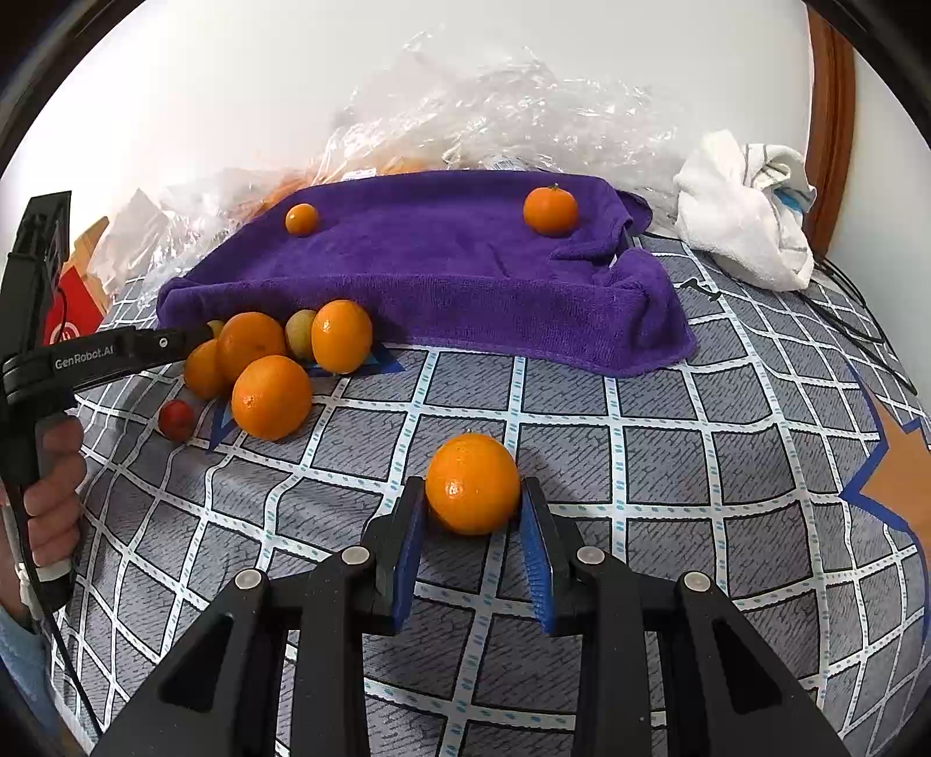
The photo shows the white cloth near (738, 193), relative to the orange near (473, 482), on the right.
direction to move the white cloth near (738, 193) to reach the purple towel near (444, 264), left or right: left
toward the orange near (473, 482), the camera-relative depth direction for the purple towel near (444, 264): closer
Toward the white cloth near (738, 193), the orange near (473, 482) must move in the image in this vertical direction: up.
Vertical direction of the orange near (473, 482) from the purple towel near (444, 264) in the frame: down
Relative to the white cloth near (738, 193), the orange near (473, 482) in camera depth is closer.
